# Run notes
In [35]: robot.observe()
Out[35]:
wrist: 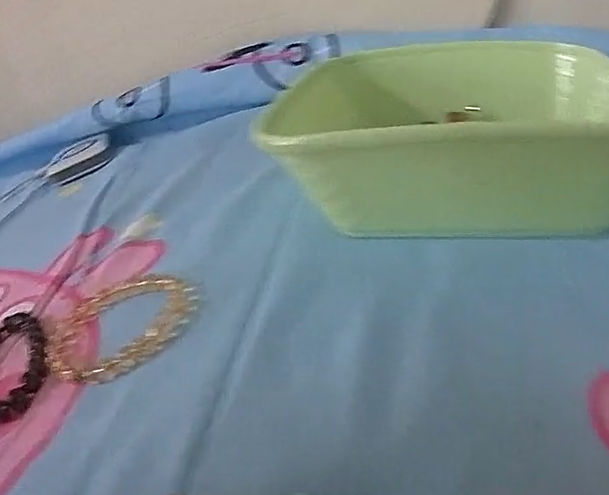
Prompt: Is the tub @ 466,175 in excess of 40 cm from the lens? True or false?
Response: False

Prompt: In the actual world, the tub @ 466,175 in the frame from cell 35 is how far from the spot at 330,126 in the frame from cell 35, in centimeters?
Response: 12.3 cm

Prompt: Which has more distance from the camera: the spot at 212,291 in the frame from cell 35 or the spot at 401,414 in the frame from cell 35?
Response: The spot at 212,291 in the frame from cell 35

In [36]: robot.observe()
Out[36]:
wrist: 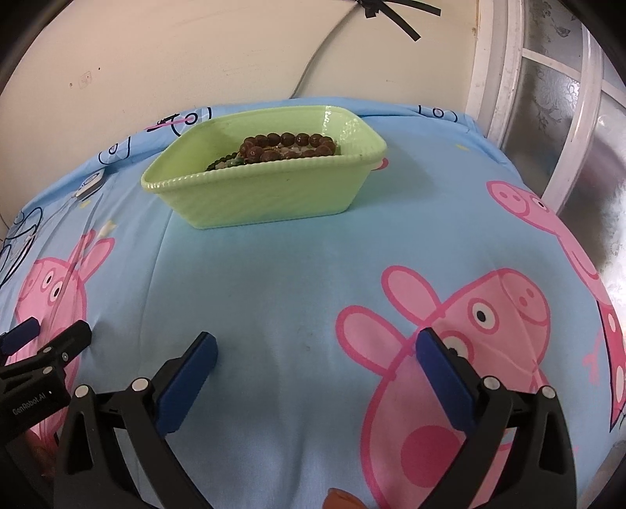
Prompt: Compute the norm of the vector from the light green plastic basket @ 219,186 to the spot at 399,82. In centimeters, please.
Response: 40.1 cm

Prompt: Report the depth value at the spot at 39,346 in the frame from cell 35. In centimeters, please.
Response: 21.9 cm

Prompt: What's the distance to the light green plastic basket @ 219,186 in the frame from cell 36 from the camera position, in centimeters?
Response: 12.7 cm

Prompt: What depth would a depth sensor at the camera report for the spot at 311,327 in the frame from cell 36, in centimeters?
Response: 11.8 cm

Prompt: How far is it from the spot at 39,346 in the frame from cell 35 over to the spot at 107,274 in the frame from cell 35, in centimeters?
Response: 5.7 cm

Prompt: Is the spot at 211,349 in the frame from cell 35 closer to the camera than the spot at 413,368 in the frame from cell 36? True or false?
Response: False

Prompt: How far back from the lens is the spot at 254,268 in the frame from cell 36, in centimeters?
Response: 14.2 cm

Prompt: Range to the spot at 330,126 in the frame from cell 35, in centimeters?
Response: 30.3 cm

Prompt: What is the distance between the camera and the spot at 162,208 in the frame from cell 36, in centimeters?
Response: 19.2 cm

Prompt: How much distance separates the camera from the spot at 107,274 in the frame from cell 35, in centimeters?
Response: 26.5 cm

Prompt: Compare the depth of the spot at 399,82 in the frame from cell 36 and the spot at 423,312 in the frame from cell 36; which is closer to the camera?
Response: The spot at 423,312 in the frame from cell 36

